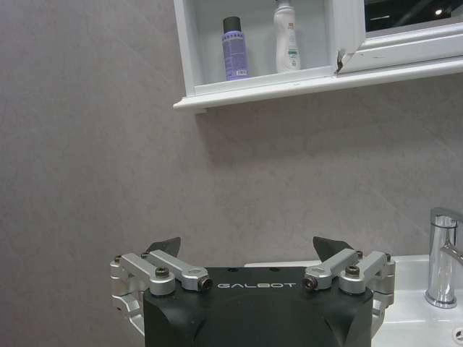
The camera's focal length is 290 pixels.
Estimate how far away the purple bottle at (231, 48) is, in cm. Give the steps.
Real size ≈ 4.5 cm
Edge pixels: (223, 49), (245, 47)
Size in the image = √((245 - 223)² + (49 - 47)²) = 22 px
Depth = focal length · real size / size in the image = 290 · 4.5 / 22 = 59.3 cm
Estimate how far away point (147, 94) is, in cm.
63.0
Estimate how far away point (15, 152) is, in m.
0.714
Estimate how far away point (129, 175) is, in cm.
67.8
